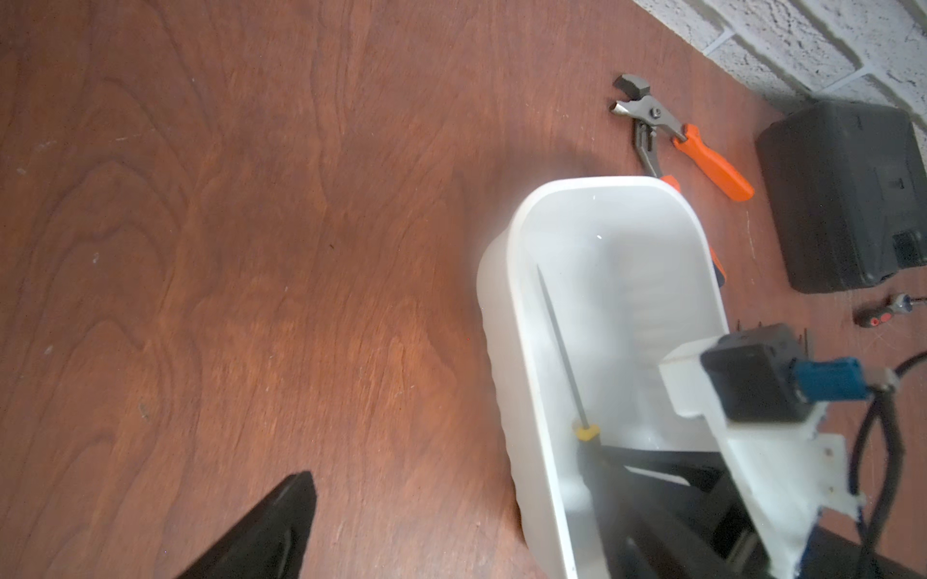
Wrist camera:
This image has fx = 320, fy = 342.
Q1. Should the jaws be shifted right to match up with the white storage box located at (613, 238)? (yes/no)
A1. yes

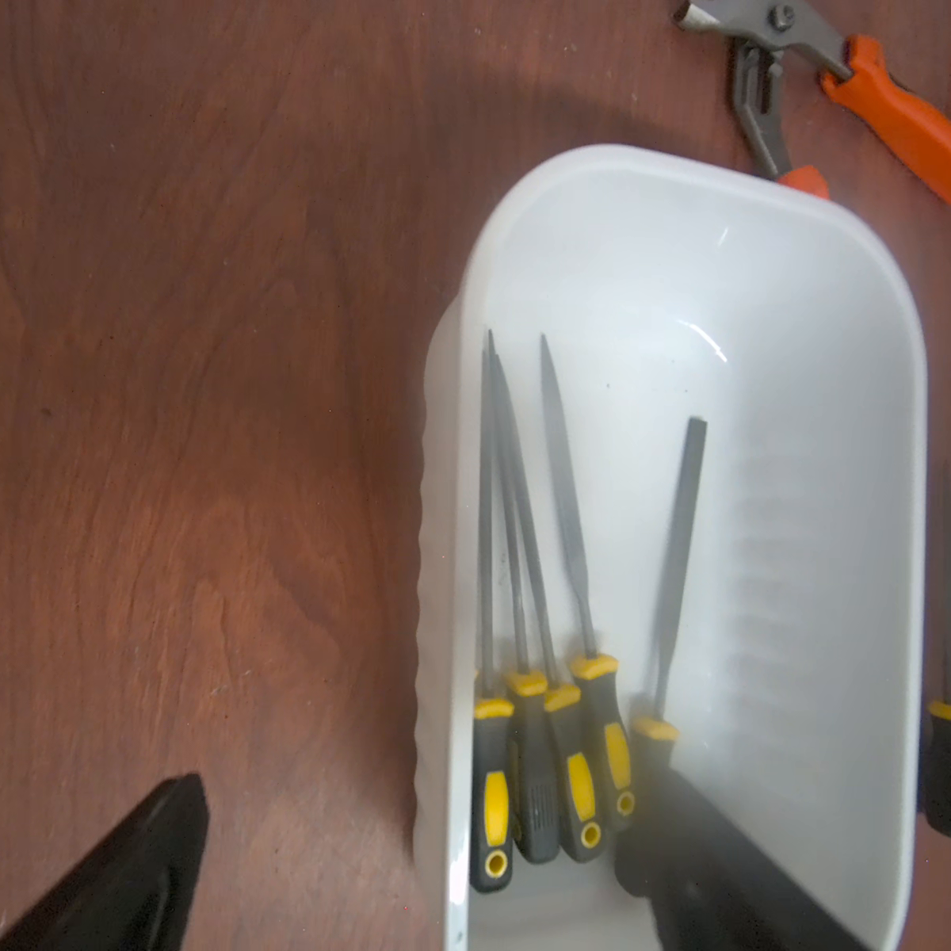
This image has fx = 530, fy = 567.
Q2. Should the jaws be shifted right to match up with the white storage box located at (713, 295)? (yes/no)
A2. yes

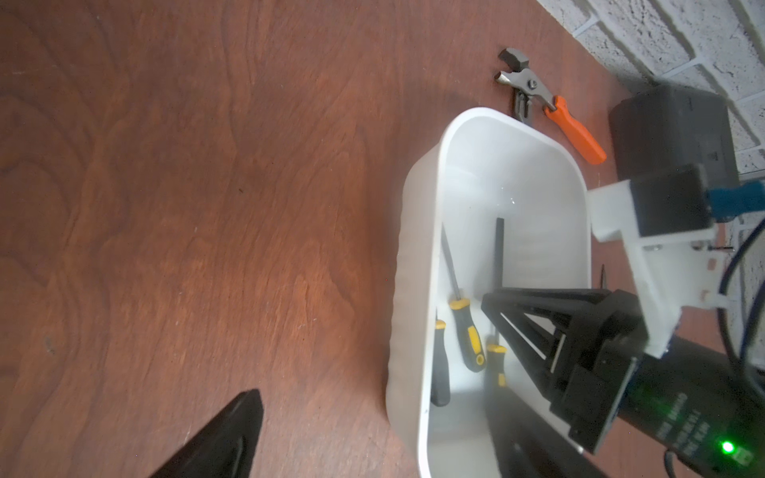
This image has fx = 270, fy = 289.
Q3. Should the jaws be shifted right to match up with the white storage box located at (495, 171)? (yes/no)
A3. yes

